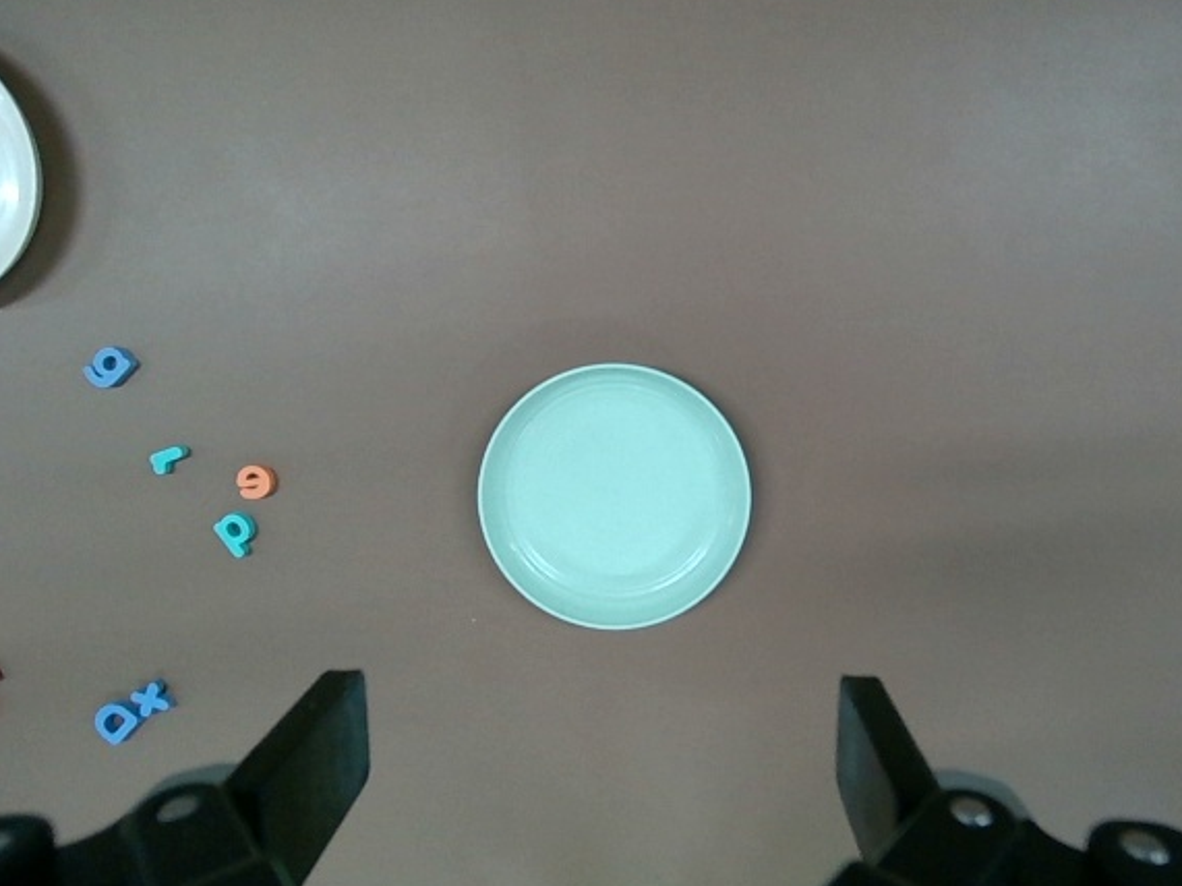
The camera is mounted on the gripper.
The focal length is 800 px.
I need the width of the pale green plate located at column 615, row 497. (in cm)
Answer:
Best guess: 20.1cm.
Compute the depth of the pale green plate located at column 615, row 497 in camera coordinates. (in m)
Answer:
0.601m.
